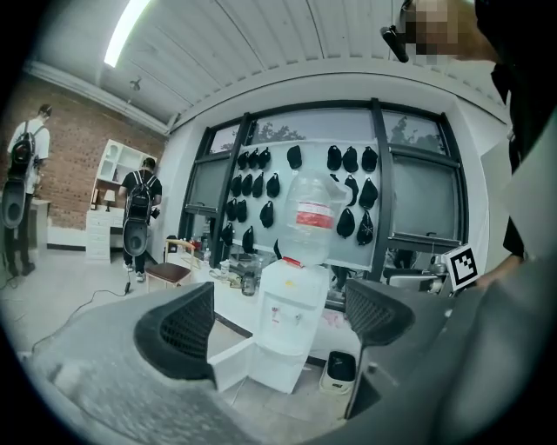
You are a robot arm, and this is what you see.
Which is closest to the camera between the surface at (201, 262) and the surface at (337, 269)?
the surface at (337, 269)

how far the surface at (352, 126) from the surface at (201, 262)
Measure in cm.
245.7 centimeters

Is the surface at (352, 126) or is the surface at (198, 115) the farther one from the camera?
the surface at (198, 115)

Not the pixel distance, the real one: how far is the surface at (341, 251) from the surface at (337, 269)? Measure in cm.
19.0 centimeters

